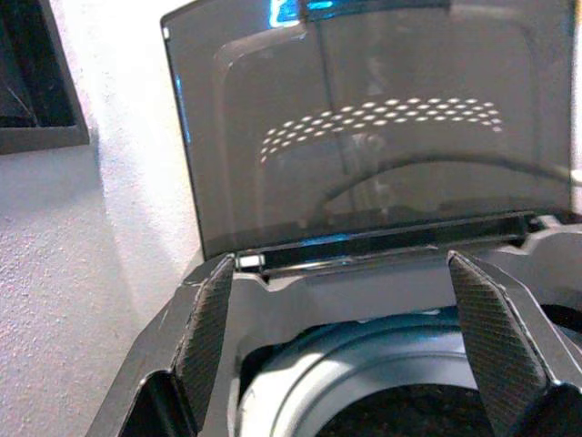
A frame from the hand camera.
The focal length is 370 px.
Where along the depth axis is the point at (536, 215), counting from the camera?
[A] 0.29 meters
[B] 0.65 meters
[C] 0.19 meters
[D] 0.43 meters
[D]
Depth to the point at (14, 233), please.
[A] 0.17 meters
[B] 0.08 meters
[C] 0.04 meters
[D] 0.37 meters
[D]
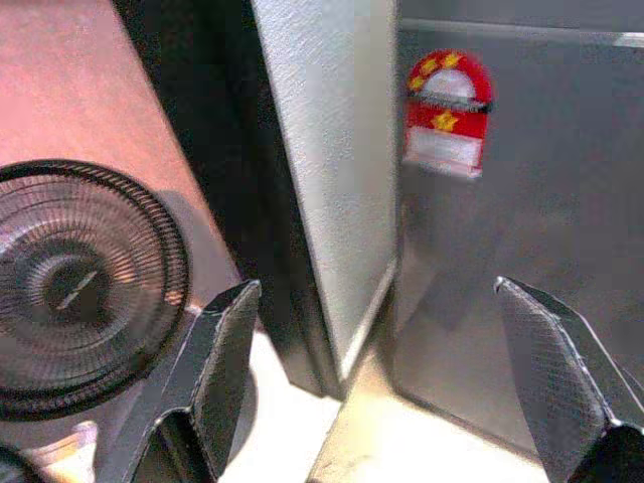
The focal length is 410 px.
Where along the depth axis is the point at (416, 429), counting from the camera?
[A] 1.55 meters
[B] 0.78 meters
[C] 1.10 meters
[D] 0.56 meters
[B]
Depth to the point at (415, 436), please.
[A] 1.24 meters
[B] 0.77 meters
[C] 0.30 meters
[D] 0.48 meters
[B]
